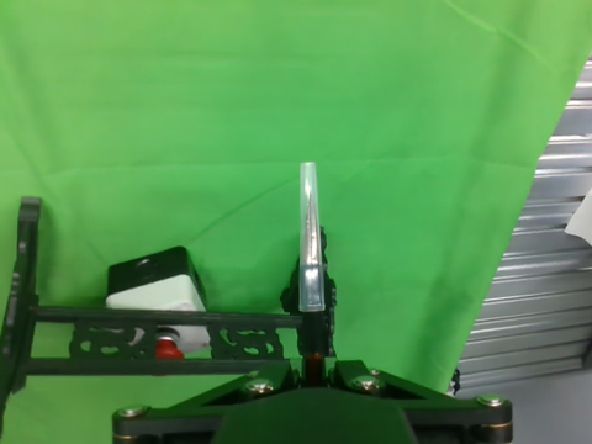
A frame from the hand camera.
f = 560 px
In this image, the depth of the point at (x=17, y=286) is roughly 398 mm.
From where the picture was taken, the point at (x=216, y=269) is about 538 mm away.
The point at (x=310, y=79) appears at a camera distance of 425 mm.
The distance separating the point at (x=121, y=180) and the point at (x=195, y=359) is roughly 152 mm.
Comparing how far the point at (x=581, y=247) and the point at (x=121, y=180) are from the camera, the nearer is the point at (x=121, y=180).
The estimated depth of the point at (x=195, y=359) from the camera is 434 mm.
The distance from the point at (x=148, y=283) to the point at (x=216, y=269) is 74 mm.
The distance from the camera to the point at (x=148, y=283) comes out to 484 mm.
